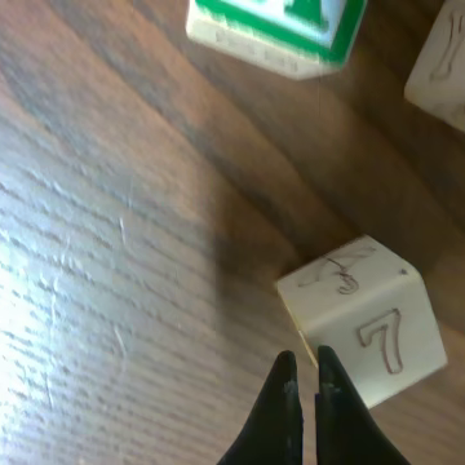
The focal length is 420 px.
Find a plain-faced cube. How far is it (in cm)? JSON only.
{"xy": [357, 301], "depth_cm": 9.6}
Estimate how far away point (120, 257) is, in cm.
10.7
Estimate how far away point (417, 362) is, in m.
0.104
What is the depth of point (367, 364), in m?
0.099
